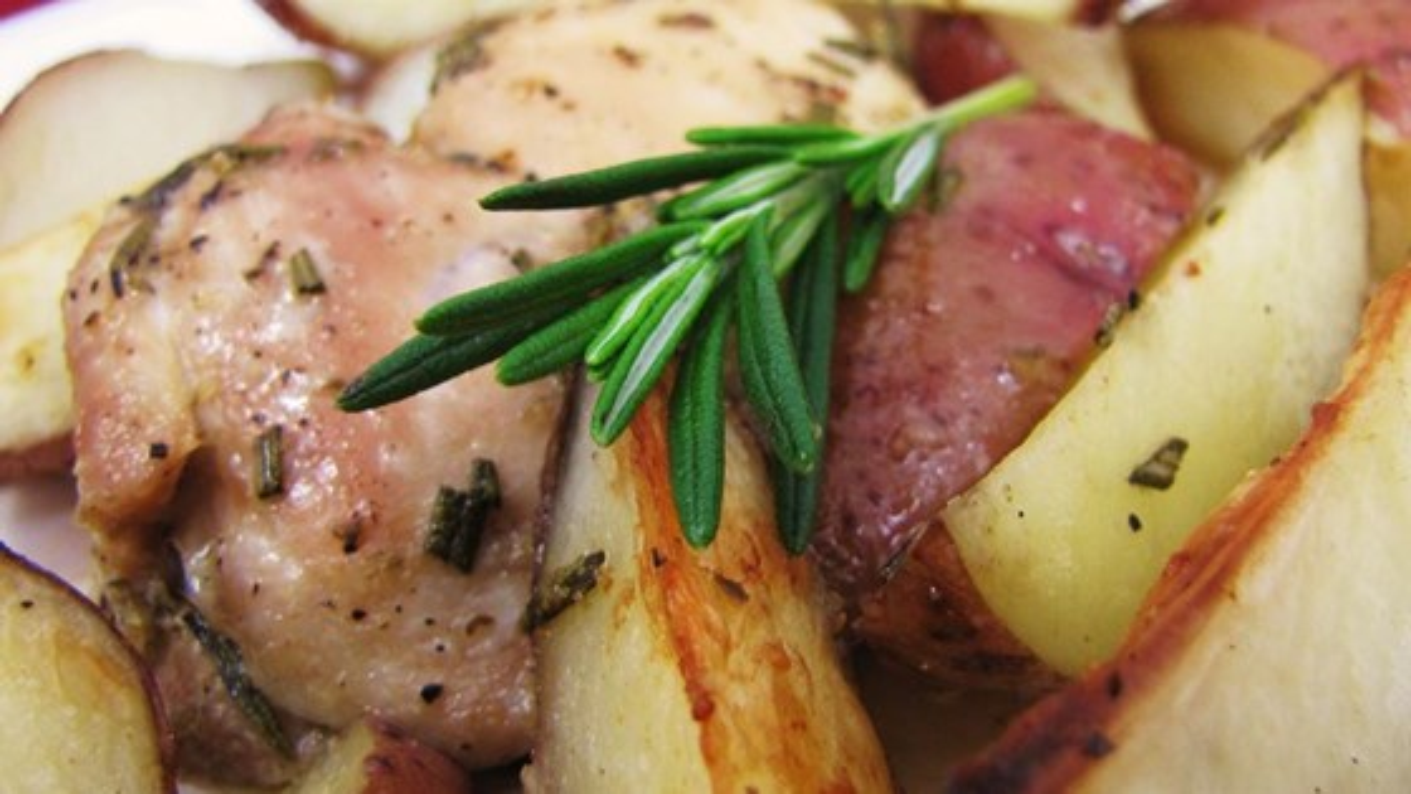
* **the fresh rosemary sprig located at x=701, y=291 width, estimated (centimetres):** 3
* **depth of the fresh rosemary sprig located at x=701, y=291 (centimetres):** 18
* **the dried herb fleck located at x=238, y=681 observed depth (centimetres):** 18
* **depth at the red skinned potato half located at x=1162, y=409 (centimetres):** 18
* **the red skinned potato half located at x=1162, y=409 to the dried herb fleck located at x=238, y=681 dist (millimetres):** 72
